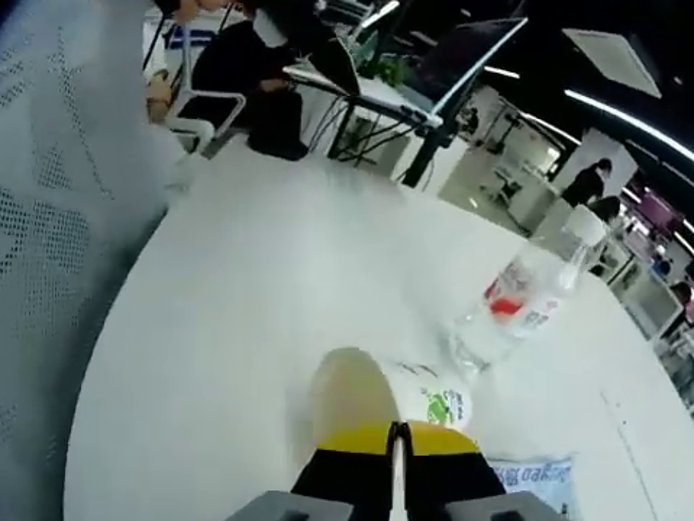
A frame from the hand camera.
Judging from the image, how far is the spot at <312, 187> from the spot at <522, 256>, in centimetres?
29.5 cm

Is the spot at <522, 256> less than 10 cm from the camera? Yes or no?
No

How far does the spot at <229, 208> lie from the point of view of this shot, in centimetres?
31.0 cm

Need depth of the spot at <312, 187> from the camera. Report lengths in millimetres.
417 mm

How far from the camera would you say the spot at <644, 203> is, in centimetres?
209.6 cm

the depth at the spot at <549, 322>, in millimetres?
388 mm

